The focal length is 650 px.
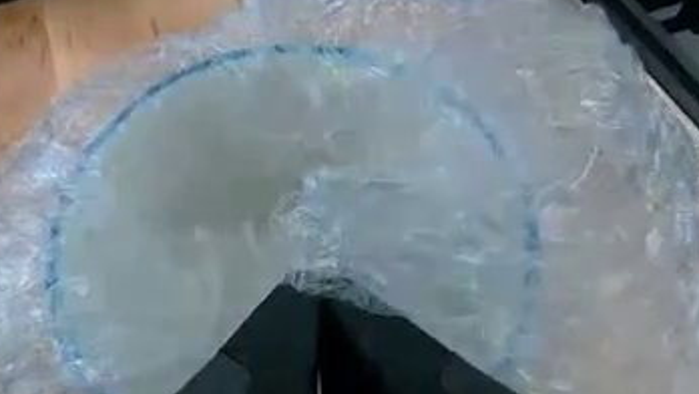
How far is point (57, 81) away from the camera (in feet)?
0.866

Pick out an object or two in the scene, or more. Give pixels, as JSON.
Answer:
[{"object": "bubble wrap", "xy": [380, 206]}]

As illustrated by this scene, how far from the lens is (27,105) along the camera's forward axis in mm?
257

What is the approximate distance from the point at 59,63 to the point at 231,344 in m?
0.237

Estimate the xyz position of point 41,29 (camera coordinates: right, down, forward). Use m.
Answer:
(-0.141, -0.077, 0.280)

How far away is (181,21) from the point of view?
0.287 meters

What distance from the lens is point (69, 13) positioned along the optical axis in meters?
0.287

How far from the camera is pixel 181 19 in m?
0.287

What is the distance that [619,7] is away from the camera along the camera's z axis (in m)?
0.297

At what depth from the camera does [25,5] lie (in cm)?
28.9

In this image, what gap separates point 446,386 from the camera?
6.8cm

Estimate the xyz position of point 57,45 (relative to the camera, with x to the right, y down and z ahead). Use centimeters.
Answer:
(-13.0, -6.8, 27.5)
